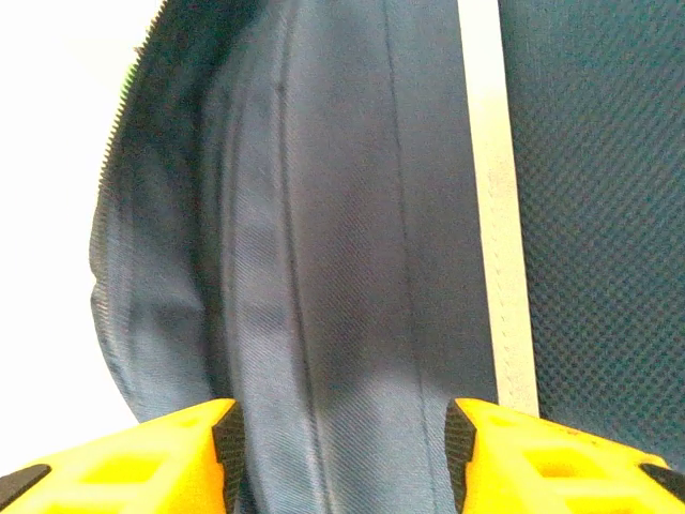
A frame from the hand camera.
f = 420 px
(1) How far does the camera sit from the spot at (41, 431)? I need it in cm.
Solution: Roughly 25.5 cm.
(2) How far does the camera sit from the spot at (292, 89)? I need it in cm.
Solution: Roughly 12.7 cm.
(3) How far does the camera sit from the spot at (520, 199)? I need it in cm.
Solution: Roughly 9.9 cm.
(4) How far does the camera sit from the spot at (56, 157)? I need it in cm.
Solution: Roughly 24.0 cm.
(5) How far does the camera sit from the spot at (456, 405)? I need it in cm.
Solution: Roughly 8.6 cm.
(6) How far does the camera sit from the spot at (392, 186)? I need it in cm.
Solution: Roughly 11.9 cm.
